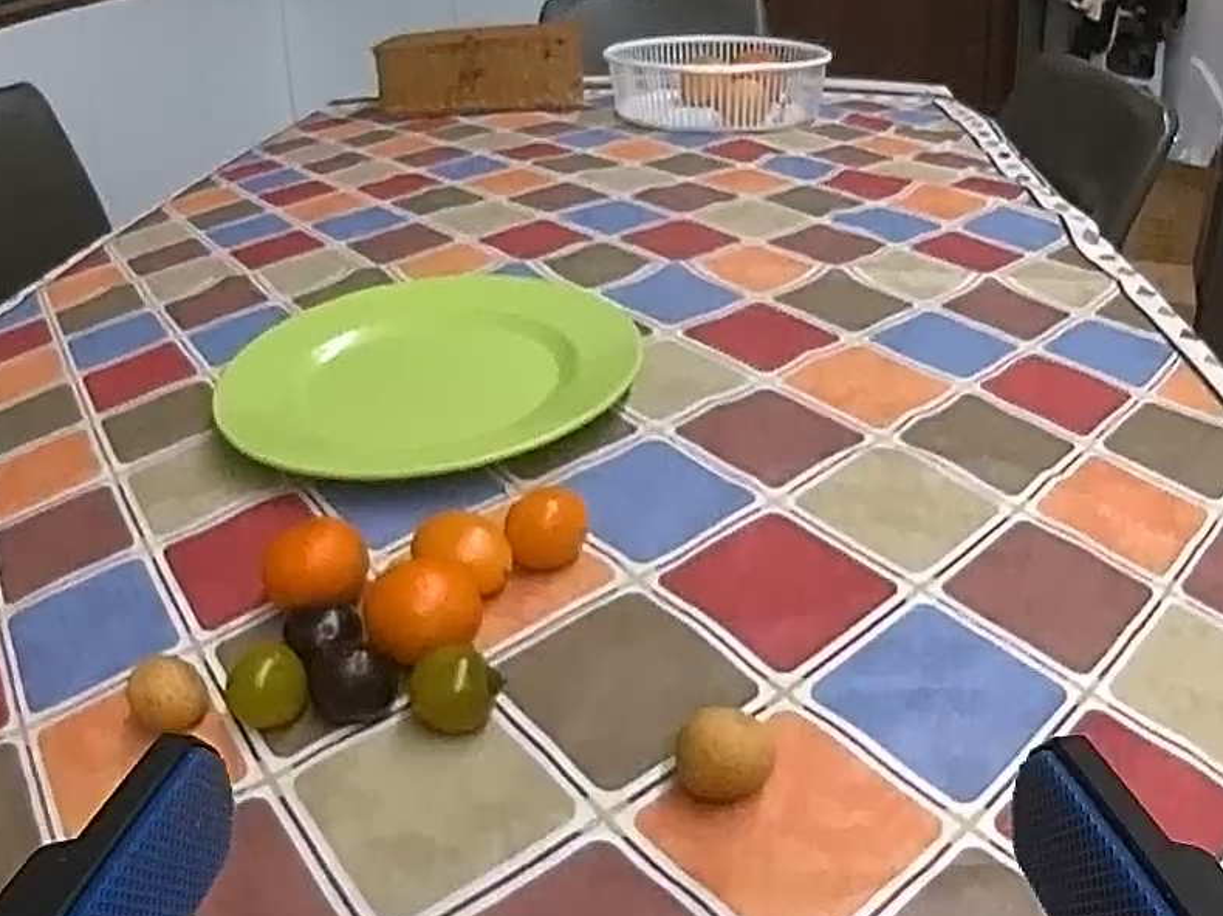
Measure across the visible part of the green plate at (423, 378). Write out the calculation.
Real size ≈ 21.7 cm
Opposite edges: (216, 408), (640, 347)
Size in pixels = √((640 − 216)² + (408 − 347)²) = 428 px
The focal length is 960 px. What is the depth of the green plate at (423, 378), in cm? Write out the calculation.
Depth = focal length × real size / size in pixels = 960 × 21.7 / 428 = 48.7 cm
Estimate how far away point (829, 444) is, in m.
0.434
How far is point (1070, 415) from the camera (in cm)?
45.2
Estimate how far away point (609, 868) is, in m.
0.249
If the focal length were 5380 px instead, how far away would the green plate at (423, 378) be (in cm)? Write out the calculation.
Depth = focal length × real size / size in pixels = 5380 × 21.7 / 428 = 272.8 cm
